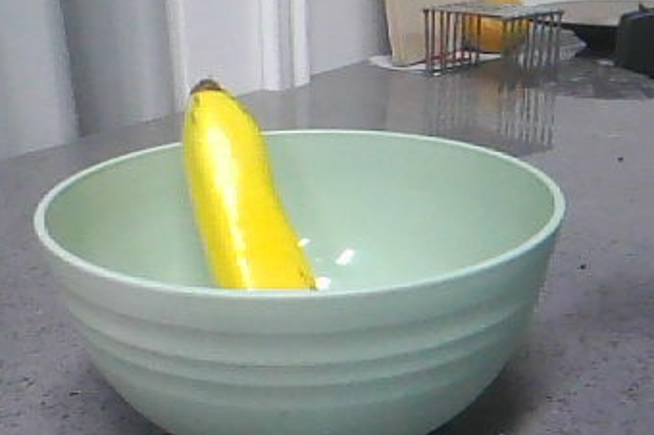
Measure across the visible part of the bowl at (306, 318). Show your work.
Actual size ≈ 16.0 cm
Opposite edges: (60, 295), (537, 295)
Size in the image = 537 - 60 = 477 px
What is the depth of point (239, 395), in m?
0.297
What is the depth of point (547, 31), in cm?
108.4
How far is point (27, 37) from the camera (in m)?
0.788
